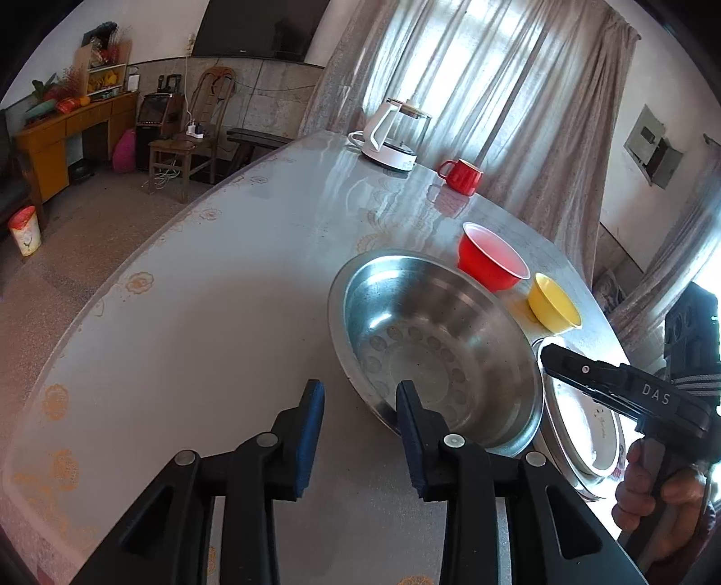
Need depth of the spot at [134, 192] from the camera.
a. 138.8 centimetres
b. 71.2 centimetres
c. 18.7 centimetres
d. 36.5 centimetres
a
How far does the camera sit from the wide stainless-steel bowl at [433, 347]?
a. 55.9 centimetres
b. 21.5 centimetres
c. 34.7 centimetres
d. 13.4 centimetres
b
what is distance of the glossy floral-covered table at [216, 315] to the camera
a. 18.4 centimetres
b. 11.4 centimetres
a
Depth of the spot at [244, 393] from the viewer?
a. 23.6 centimetres
b. 15.5 centimetres
b
How much distance separates the camera from the spot at [408, 479]?
a. 2.0 centimetres
b. 3.9 centimetres
c. 15.3 centimetres
d. 7.7 centimetres
c
What's the distance between the wide stainless-steel bowl at [433, 347] and the glossy floral-covered table at [216, 315]?
a. 16.8 centimetres
b. 11.3 centimetres
a
Is the spot at [540, 224] in front of the spot at [403, 192], as seen from the camera?
a. No
b. Yes
a
